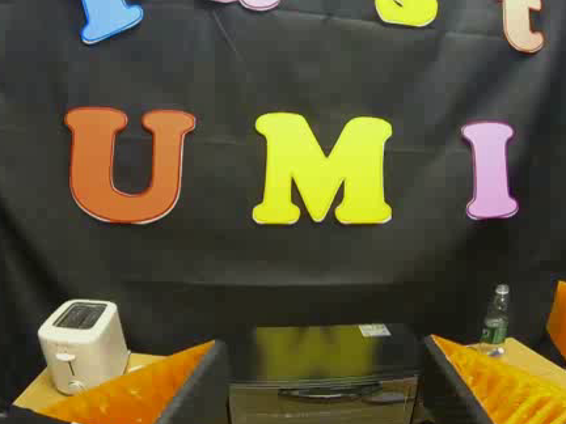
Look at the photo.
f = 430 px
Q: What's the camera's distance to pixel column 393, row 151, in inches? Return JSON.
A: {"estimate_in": 37.6}
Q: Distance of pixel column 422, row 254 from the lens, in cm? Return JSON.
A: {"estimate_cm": 96.6}
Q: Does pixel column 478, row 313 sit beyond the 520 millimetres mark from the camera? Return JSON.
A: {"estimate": true}
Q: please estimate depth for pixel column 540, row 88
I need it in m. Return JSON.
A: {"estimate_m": 0.927}
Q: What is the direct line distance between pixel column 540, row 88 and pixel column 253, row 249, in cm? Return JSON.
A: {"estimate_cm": 88.9}
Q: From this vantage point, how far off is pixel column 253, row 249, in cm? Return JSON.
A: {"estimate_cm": 94.1}
